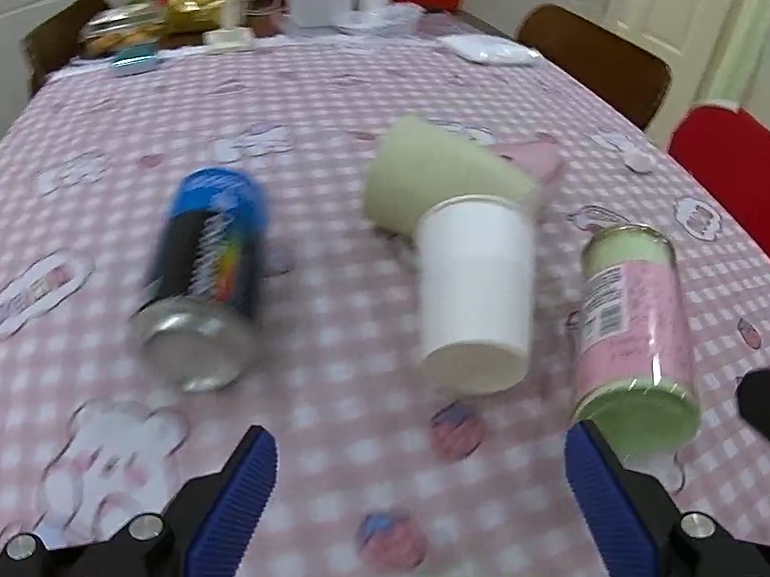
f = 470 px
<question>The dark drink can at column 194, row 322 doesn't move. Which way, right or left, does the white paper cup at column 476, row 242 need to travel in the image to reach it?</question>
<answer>left</answer>
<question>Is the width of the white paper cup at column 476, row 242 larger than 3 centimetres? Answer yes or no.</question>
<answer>Yes</answer>
